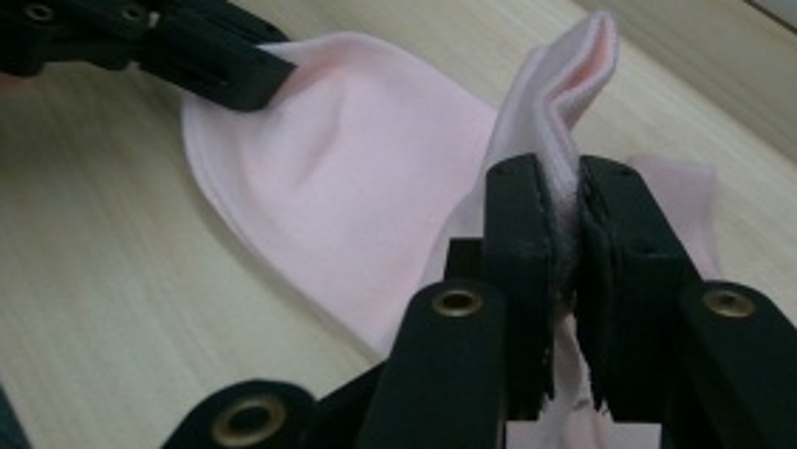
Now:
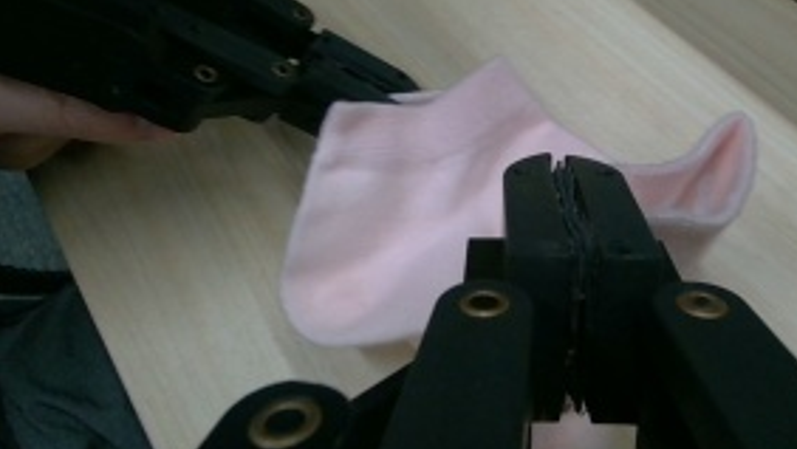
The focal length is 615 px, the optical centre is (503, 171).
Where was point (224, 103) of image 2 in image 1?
[65, 52]
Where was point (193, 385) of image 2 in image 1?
[61, 351]
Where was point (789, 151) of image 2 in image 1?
[658, 91]
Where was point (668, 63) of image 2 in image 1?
[544, 14]
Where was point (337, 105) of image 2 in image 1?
moved
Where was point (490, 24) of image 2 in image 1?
out of view
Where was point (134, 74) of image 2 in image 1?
out of view
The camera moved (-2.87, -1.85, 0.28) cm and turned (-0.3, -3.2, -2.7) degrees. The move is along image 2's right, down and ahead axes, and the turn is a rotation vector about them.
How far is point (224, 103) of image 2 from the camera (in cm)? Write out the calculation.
Same point in image 1: (65, 52)
Lens distortion: small
Corrected for the turn = (65, 52) rotated by (0.3, 3.2, 2.7) degrees = (120, 34)
Shift in x = 120 - 224 = -104 px
Pixels from centre = 120 - 503 = -383 px
Depth = (focal length * move right - pixels from centre * move ahead) / shift = (615 * (-2.87) - (-383) * 0.28) / (-104) = (-1765.05 - (-107.24)) / (-104) = -1657.81 / (-104) = 15.9 cm
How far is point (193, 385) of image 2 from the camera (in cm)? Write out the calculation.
Same point in image 1: (61, 351)
Lens distortion: small
Corrected for the turn = (61, 351) rotated by (0.3, 3.2, 2.7) degrees = (104, 321)
Shift in x = 104 - 193 = -89 px
Pixels from centre = 104 - 503 = -399 px
Depth = (focal length * move right - pixels from centre * move ahead) / shift = (615 * (-2.87) - (-399) * 0.28) / (-89) = (-1765.05 - (-111.72)) / (-89) = -1653.33 / (-89) = 18.6 cm
